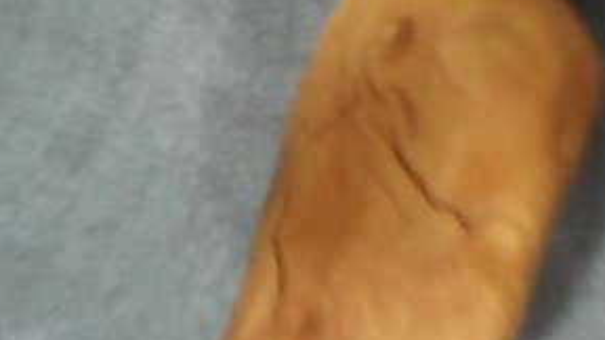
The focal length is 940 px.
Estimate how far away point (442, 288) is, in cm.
13.8
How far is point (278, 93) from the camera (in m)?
0.193
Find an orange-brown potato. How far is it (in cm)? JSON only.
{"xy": [452, 85], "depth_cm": 14.0}
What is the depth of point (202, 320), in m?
0.203
